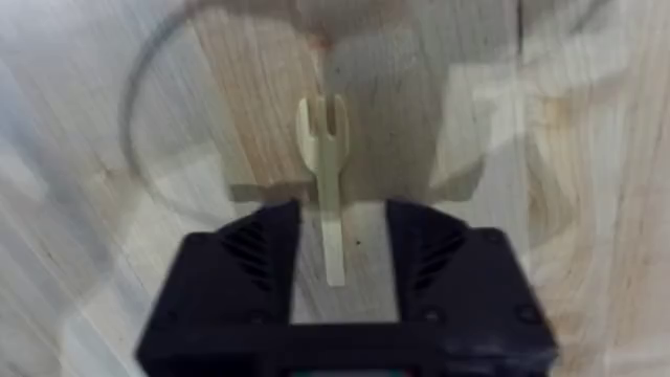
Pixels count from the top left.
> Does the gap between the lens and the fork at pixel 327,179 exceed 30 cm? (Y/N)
N
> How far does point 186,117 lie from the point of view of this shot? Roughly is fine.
18 cm
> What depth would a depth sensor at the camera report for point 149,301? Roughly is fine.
24 cm
